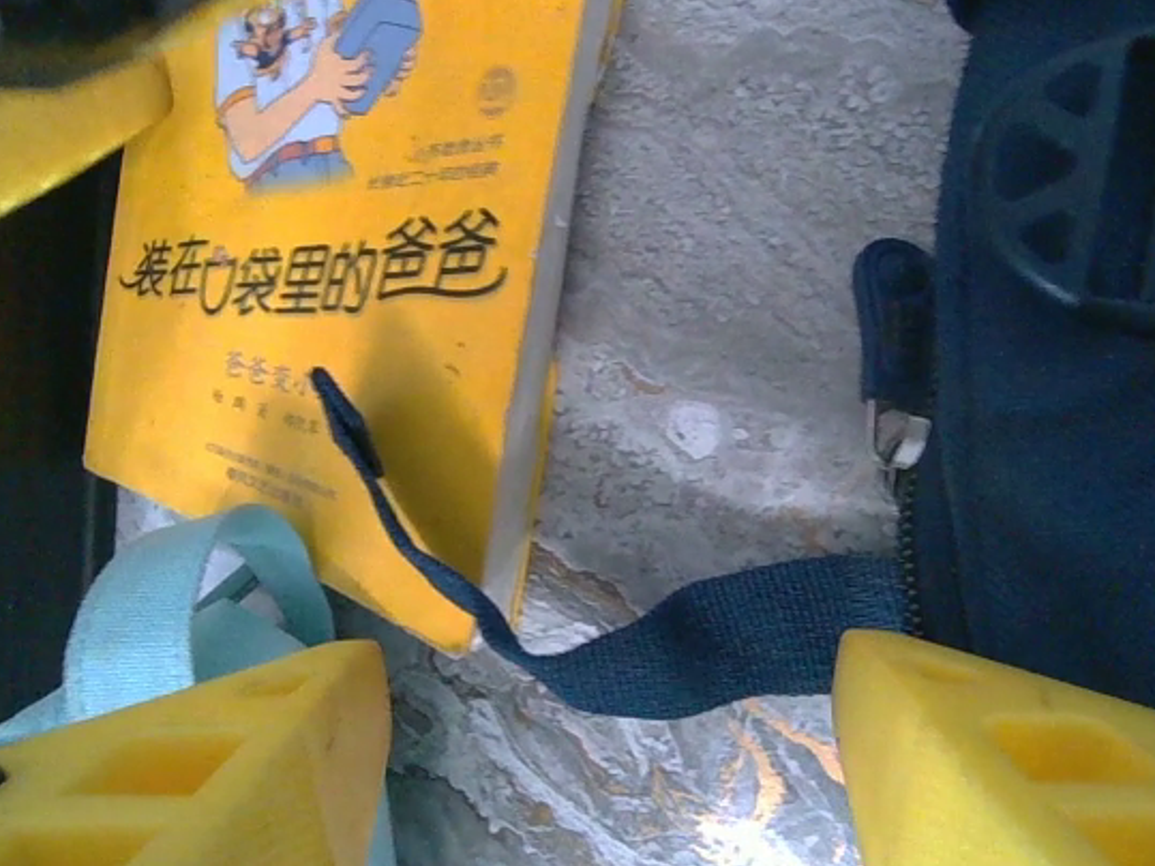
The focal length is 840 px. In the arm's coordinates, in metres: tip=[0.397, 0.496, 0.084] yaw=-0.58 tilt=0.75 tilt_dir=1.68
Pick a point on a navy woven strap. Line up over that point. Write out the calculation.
Navy woven strap: pixel (755, 633)
Where the gripper would land: (748, 615)
Gap right in the image: about 0.001 m
Gap up in the image: about -0.003 m
Image right, in the arm's axes = (cos(yaw), sin(yaw)) = (cos(-0.58), sin(-0.58)) = (0.836, -0.548)
Image up, in the arm's axes = (-sin(yaw), cos(yaw)) = (0.548, 0.836)
Move = gap right * image right + gap up * image up = 0.001 * (0.836, -0.548) + (-0.003) * (0.548, 0.836) = (-0.001, -0.003) m
Goal = tip + move = (0.397, 0.496) + (-0.001, -0.003) = (0.396, 0.493) m
Distance to move = sqrt((-0.001)^2 + (-0.003)^2) = 0.003 m
Lined up before the move (within 0.02 m)? 0.003 < 0.02, so yes
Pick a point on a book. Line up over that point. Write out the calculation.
Book: pixel (346, 200)
Where the gripper would land: (748, 615)
Gap right in the image: about -0.086 m
Gap up in the image: about 0.080 m
Image right, in the arm's axes = (cos(yaw), sin(yaw)) = (cos(-0.58), sin(-0.58)) = (0.836, -0.548)
Image up, in the arm's axes = (-sin(yaw), cos(yaw)) = (0.548, 0.836)
Move = gap right * image right + gap up * image up = -0.086 * (0.836, -0.548) + 0.080 * (0.548, 0.836) = (-0.028, 0.114) m
Goal = tip + move = (0.397, 0.496) + (-0.028, 0.114) = (0.369, 0.610) m
Distance to move = sqrt((-0.028)^2 + 0.114^2) = 0.117 m
Lined up before the move (within 0.02 m)? 0.117 >= 0.02, so no
